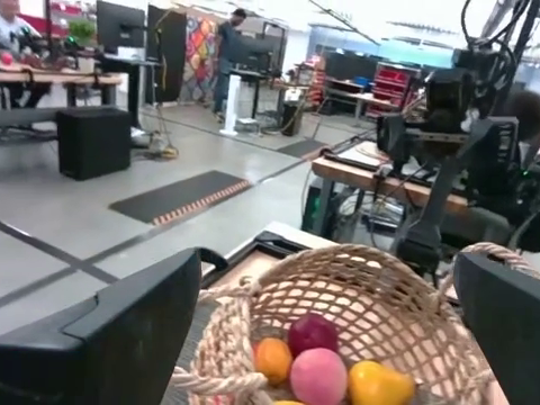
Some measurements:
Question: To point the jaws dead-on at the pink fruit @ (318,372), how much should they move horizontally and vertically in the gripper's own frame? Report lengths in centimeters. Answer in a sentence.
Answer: The gripper should go 1.0 cm to the right and 30.8 cm down.

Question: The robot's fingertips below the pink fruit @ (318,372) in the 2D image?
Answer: No.

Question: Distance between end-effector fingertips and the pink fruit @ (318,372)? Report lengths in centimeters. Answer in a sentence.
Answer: Measured from the fingertips, the pink fruit @ (318,372) is 41.0 cm away.

